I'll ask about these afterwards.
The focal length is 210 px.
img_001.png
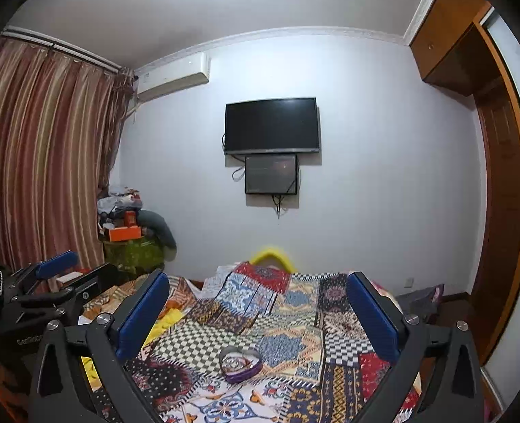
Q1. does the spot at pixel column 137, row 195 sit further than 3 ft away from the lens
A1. Yes

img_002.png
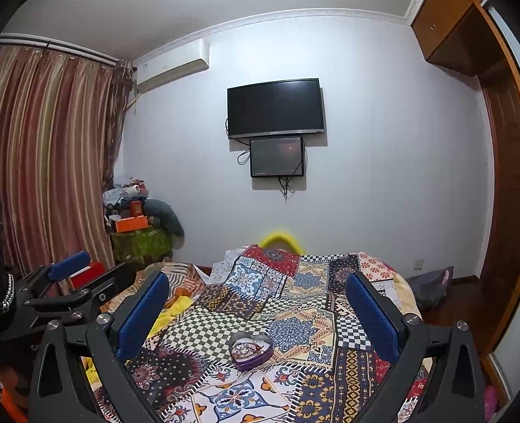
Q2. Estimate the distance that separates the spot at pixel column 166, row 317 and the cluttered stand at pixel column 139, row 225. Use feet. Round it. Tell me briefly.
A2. Somewhere around 4 ft.

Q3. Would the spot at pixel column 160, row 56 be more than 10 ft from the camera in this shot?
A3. No

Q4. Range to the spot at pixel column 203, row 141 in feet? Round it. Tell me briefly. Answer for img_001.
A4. Somewhere near 6 ft.

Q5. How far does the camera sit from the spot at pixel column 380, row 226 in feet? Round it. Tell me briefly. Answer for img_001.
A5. Looks like 5 ft.

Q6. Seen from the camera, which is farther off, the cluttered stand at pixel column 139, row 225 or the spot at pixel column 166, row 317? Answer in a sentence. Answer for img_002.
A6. That's the cluttered stand at pixel column 139, row 225.

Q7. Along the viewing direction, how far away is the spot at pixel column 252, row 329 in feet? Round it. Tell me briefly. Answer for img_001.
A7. About 2 ft from the camera.

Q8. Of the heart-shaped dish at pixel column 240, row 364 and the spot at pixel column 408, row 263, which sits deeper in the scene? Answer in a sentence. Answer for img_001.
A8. The spot at pixel column 408, row 263 is the more distant one.

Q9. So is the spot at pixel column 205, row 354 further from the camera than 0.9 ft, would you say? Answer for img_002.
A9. Yes

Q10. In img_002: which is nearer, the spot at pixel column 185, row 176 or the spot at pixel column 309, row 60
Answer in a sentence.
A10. The nearer one is the spot at pixel column 309, row 60.

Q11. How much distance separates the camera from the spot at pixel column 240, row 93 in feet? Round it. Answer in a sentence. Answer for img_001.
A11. The spot at pixel column 240, row 93 sits about 5 ft away.

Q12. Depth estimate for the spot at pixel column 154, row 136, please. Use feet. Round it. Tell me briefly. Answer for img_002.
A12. Approximately 6 ft.

